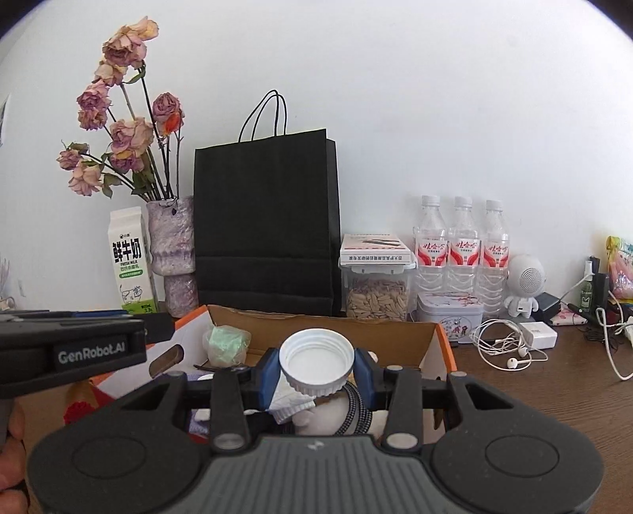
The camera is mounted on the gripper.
Q1. Please report the distance between the lens and the spot at (307, 52). (Unit: inches)
A1. 18.2

Q2. How much extra depth does the spot at (173, 136) have over the spot at (346, 304)? (Unit: inches)
A2. 3.5

Q3. Identify the one closer to the camera: the spot at (129, 148) or the spot at (177, 199).
A3. spot at (129, 148)

Q4. Any idea how far the spot at (173, 136) is from the spot at (129, 148)? (Unit: inches)
A4. 8.3

